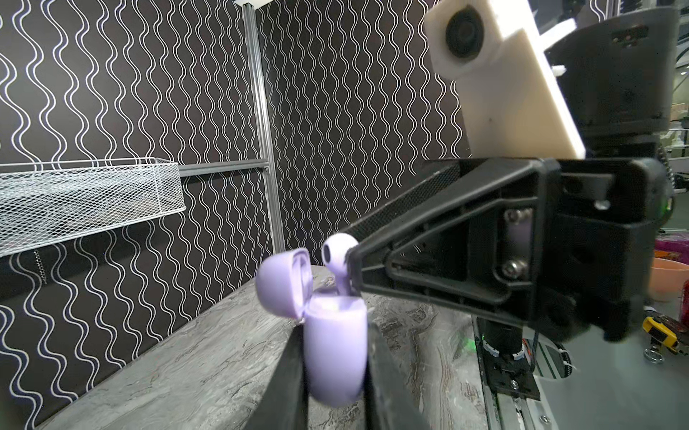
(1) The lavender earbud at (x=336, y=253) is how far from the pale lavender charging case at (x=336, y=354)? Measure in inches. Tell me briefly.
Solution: ~1.4 in
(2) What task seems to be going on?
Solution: Robot grippers seem to be putting an earbud into its open case or taking it out.
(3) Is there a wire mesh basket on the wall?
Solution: Yes, on the left.
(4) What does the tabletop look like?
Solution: Grey with a marble pattern.
